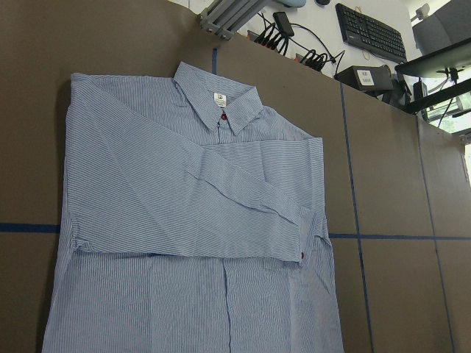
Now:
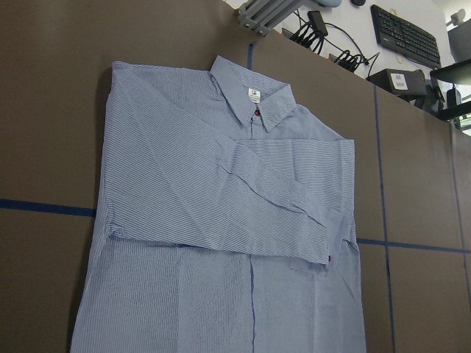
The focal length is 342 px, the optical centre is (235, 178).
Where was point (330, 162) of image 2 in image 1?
[300, 161]
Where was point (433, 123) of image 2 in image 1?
[399, 116]
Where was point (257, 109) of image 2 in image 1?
[223, 114]
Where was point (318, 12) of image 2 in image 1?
[283, 13]
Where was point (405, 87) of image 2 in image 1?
[372, 83]
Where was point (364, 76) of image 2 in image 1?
[332, 74]
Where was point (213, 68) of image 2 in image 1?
[177, 75]
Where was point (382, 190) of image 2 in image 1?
[352, 185]
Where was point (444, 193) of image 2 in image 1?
[414, 183]
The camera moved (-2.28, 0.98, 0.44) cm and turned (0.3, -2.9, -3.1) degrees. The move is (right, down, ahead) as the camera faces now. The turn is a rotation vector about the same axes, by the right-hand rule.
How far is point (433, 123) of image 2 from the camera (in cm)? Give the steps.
In image 1: (399, 116)
Lens distortion: small
Without the rotation = (399, 116) rotated by (-0.3, 2.9, 3.1) degrees = (424, 126)
Shift in x = 424 − 433 = -9 px, too small to triangulate
Estimated depth ≈ 104.1 cm
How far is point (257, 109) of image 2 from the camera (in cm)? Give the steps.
In image 1: (223, 114)
Lens distortion: small
Without the rotation = (223, 114) rotated by (-0.3, 2.9, 3.1) degrees = (244, 116)
Shift in x = 244 − 257 = -13 px
Pixels from centre = 244 − 235 = 9 px
Depth = (focal length × move right − pixels from centre × move ahead) ÷ shift = (342 × (-2.28) − 9 × 0.44) ÷ (-13) = (-779.76 − 3.96) ÷ (-13) = -783.72 ÷ (-13) = 60.3 cm
